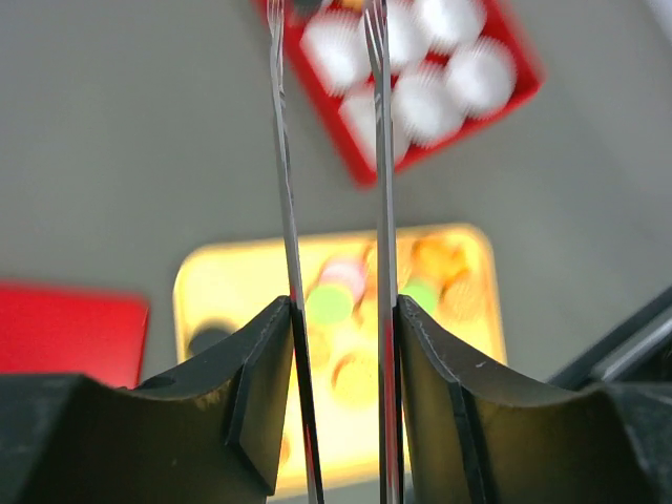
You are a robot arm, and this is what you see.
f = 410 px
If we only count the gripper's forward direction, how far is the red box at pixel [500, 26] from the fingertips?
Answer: The red box at pixel [500, 26] is 0.359m ahead.
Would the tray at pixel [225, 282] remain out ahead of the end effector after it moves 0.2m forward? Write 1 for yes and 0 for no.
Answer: 0
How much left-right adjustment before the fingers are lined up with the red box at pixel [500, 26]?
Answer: Something like 0.156m right.
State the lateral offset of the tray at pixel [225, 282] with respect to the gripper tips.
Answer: 0.110m left, more or less.
